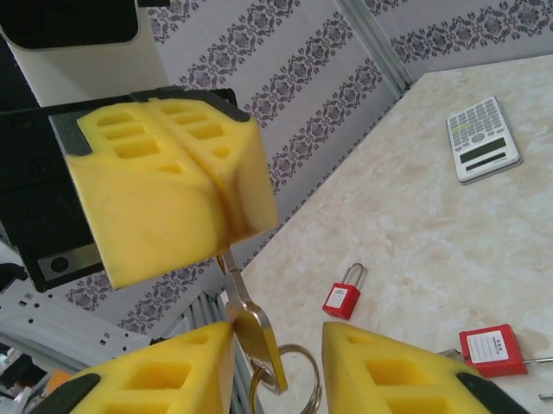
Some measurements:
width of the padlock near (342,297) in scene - 4.0 centimetres
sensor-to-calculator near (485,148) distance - 48.4 centimetres
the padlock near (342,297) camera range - 47.6 centimetres
